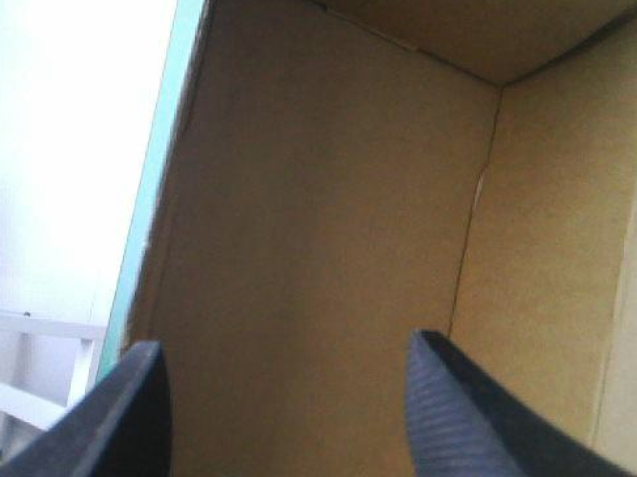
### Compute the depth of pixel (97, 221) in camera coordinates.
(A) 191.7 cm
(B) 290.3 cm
(B) 290.3 cm

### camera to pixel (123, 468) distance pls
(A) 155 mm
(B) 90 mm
(B) 90 mm

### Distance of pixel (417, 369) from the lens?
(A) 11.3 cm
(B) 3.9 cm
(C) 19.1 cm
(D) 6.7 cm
(A) 11.3 cm

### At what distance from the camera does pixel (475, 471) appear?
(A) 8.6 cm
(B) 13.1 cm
(A) 8.6 cm

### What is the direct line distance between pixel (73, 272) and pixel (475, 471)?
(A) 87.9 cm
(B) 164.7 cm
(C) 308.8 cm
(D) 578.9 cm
(C) 308.8 cm

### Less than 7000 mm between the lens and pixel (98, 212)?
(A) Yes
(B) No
(A) Yes

